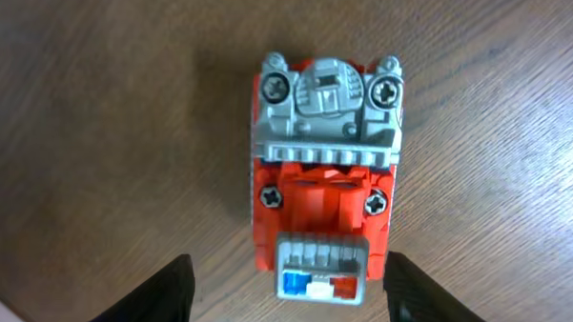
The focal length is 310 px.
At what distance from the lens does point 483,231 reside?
0.179 m

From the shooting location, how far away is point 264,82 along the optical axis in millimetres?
118

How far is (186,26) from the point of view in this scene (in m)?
0.169

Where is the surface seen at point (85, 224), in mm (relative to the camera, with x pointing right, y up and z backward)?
(-136, -43, -205)

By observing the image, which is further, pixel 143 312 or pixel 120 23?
pixel 120 23

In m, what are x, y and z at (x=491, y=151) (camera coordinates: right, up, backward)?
(0.112, 0.005, -0.169)

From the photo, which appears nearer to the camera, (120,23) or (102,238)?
(120,23)

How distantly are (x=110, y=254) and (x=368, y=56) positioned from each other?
208 mm

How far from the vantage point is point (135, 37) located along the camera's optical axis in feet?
0.569

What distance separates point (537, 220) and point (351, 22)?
0.151 metres

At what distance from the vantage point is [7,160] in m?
0.200

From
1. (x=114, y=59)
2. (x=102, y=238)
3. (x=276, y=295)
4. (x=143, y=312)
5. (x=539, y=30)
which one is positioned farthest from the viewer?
(x=102, y=238)

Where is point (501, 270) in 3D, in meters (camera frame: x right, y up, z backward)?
(0.127, -0.064, -0.184)

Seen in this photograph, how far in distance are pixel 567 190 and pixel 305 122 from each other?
0.514ft

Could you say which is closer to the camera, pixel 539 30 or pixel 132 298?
pixel 132 298

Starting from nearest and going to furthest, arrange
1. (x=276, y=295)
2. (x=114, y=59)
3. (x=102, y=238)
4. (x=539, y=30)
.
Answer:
(x=276, y=295), (x=539, y=30), (x=114, y=59), (x=102, y=238)

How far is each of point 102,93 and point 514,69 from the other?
229 millimetres

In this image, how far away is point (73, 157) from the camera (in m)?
0.194

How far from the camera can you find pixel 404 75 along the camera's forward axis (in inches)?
6.48

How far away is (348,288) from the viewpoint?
0.341 ft

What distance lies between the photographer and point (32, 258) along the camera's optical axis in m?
0.216

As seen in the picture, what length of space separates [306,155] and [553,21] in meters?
0.146

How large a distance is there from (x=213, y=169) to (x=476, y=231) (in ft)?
0.520
